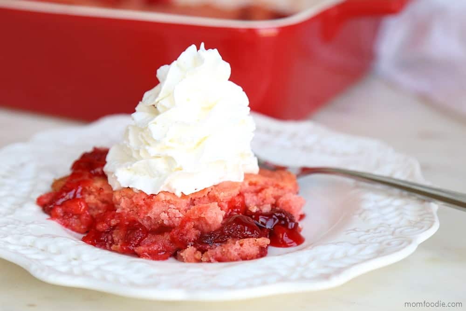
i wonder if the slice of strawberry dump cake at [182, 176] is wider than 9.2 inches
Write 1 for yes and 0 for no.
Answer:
0
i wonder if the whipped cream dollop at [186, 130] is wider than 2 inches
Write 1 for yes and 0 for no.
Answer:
1
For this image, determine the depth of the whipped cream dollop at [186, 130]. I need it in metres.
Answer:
0.404 metres
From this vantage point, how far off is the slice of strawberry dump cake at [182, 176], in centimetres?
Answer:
40.2 centimetres
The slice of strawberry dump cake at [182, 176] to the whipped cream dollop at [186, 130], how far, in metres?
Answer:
0.019 metres
